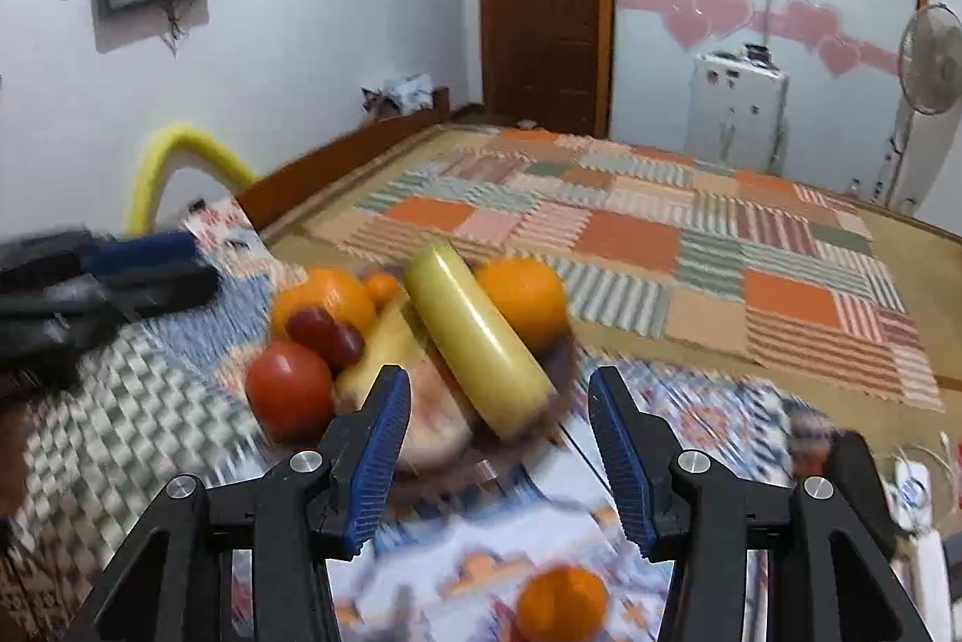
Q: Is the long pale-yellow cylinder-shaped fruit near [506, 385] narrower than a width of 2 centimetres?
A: No
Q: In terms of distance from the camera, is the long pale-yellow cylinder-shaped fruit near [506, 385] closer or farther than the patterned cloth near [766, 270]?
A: Closer
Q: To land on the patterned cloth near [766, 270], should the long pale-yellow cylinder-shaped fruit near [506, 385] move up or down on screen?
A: Up
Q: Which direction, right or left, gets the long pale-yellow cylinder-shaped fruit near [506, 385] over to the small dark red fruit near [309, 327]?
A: Left
